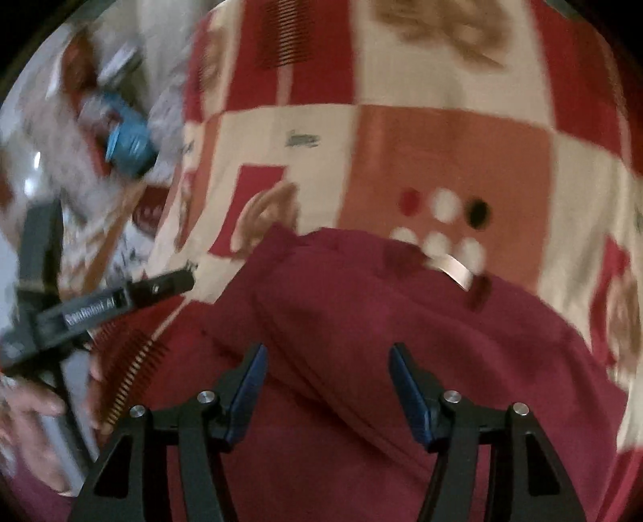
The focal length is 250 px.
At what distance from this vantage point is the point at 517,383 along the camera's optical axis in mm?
131

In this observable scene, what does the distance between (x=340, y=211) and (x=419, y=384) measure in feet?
0.869

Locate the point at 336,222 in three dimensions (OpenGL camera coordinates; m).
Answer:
(0.016, 0.080, -0.317)

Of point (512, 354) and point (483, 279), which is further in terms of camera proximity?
point (483, 279)

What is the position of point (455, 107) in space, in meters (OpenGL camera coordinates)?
(0.146, 0.197, -0.195)

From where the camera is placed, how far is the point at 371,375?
0.157 meters

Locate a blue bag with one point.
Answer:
[129, 137]

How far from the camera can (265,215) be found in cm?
34.6

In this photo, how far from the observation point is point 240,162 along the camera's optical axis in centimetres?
35.3

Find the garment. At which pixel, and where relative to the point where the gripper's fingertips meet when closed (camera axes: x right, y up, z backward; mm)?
[415,315], offset (72, 12, -59)

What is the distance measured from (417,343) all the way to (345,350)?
0.055 meters

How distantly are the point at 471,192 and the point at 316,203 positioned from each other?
7.75 inches

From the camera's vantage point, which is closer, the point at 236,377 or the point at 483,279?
the point at 236,377

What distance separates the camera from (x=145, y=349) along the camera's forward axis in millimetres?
251

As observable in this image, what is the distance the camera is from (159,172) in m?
0.592

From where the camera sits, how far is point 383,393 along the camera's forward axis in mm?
147

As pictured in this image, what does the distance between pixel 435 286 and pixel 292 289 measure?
5.05 inches

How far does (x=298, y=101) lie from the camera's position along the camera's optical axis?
28.8 cm
